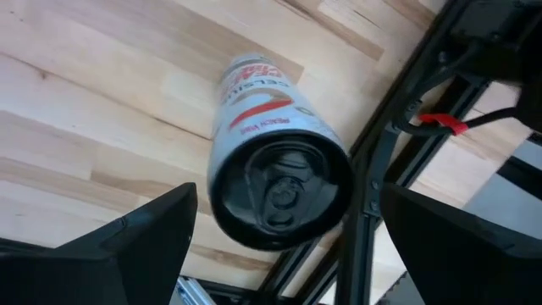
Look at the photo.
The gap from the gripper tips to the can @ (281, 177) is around 0.6 in.
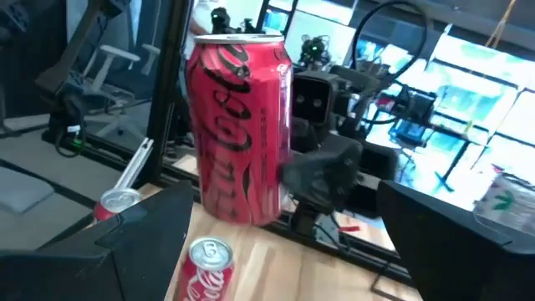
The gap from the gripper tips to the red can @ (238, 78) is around 2.7 in.
